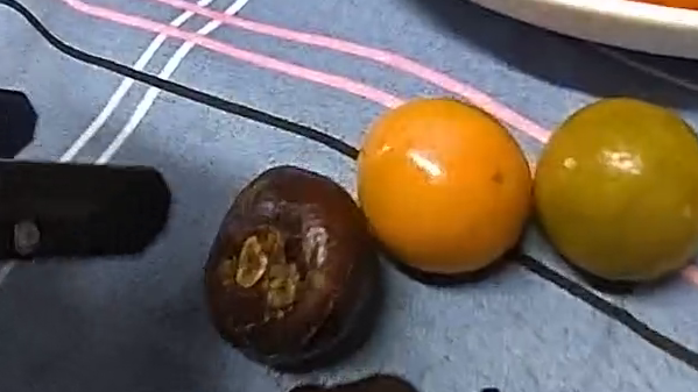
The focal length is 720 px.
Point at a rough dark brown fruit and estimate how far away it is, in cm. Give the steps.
Pixel: (289, 265)
Edges: (265, 365), (328, 178)
Span in pixels = sqrt((328 - 265)^2 + (365 - 178)^2) = 197 px
Physical span ≈ 4.2 cm
Distance = focal length * physical span / span in pixels = 720 * 4.2 / 197 = 15.4 cm
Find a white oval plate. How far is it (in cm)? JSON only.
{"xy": [681, 26], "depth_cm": 14.3}
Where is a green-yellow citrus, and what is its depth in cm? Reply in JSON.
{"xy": [624, 190], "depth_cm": 13.0}
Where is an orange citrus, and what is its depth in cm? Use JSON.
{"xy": [444, 186], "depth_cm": 14.1}
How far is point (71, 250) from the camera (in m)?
0.124
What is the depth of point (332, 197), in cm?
14.9
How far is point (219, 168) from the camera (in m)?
0.197
